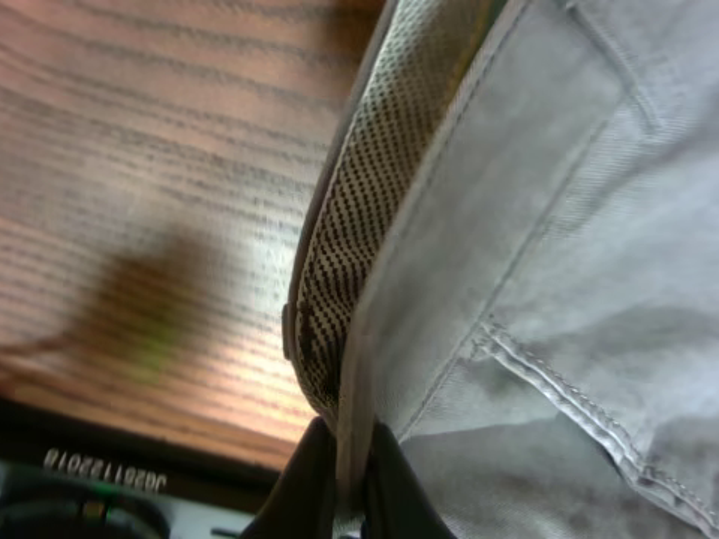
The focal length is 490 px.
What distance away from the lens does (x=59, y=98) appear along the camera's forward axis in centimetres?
13.3

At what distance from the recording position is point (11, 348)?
17.7 centimetres

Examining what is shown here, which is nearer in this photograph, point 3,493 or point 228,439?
point 3,493

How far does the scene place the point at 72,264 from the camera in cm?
16.1

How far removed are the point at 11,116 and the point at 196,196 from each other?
0.05 meters

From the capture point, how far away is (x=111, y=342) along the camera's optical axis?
0.18m

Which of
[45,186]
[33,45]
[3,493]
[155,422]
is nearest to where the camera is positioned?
[33,45]

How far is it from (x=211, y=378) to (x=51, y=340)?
0.196 feet

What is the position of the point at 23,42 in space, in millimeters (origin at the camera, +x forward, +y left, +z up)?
(125, 88, 60)

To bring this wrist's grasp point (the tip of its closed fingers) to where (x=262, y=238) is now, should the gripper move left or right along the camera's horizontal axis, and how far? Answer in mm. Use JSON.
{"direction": "left", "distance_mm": 30}

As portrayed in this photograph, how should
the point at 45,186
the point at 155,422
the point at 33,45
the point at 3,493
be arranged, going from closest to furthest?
the point at 33,45 → the point at 45,186 → the point at 3,493 → the point at 155,422

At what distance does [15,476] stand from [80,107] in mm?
133

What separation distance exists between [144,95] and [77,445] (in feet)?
0.45

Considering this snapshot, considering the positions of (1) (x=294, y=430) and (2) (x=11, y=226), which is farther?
(1) (x=294, y=430)

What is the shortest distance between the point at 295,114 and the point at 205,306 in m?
0.08

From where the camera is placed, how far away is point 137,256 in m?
0.16

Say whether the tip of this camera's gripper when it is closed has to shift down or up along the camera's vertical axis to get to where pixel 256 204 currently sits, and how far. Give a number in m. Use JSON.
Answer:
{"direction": "up", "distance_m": 0.055}

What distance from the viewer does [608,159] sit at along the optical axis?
15.3cm

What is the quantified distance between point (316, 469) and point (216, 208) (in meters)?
0.10

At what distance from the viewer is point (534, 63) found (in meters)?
0.13

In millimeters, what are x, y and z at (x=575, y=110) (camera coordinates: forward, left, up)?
(143, -64, 47)

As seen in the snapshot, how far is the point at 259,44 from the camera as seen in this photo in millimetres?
131

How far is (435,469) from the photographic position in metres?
0.17

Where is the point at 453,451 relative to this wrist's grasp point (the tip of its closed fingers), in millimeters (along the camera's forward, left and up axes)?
(80, -36, -32)

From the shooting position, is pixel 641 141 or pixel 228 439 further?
pixel 228 439

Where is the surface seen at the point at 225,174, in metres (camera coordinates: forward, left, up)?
(0.149, 0.041, 0.029)

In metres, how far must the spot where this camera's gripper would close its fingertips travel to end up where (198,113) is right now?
0.10
